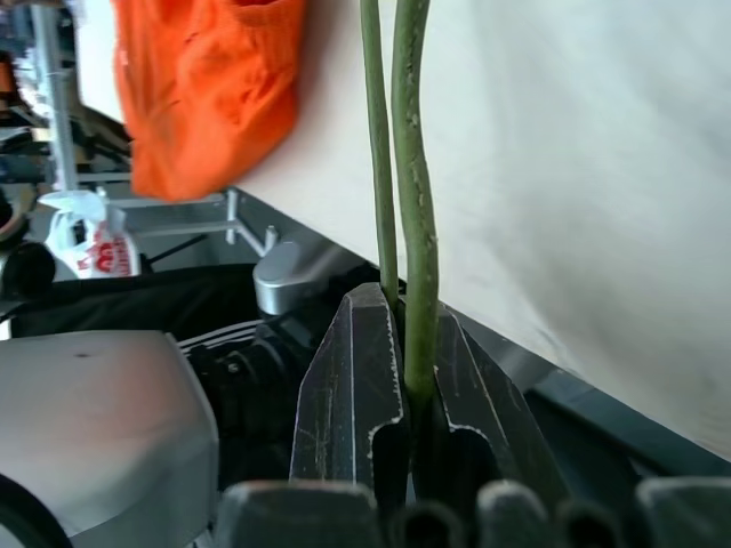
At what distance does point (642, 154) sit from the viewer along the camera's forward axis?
9.9cm

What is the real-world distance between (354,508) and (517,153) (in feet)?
0.345

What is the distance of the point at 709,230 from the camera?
0.302 ft

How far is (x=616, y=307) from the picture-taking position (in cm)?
11.0

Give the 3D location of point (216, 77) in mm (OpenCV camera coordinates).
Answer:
(-62, -84, 192)

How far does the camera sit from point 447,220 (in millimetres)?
147

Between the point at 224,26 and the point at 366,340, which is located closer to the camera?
the point at 366,340

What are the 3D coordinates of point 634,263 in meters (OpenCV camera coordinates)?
(0.064, -0.002, 0.105)

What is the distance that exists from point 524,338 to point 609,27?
0.082 m

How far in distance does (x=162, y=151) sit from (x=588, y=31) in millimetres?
307

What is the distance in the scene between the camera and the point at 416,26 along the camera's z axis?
0.062 m

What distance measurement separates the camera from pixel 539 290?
12.6 cm

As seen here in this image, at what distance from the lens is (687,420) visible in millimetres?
103

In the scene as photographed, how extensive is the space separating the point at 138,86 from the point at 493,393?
39.5 cm

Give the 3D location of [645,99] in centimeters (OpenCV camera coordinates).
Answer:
(6.2, -3.8, 9.7)

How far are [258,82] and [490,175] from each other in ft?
0.342

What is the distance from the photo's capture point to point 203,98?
200mm

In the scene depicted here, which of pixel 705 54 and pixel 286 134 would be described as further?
pixel 286 134

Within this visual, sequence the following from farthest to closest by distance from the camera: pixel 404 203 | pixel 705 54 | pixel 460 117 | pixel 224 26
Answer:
pixel 224 26 > pixel 460 117 > pixel 705 54 > pixel 404 203

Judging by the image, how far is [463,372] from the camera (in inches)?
2.55

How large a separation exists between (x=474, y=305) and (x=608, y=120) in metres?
0.065

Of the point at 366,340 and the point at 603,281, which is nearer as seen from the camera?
the point at 366,340

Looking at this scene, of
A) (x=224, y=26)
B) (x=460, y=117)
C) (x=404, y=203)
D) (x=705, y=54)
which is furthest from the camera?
(x=224, y=26)
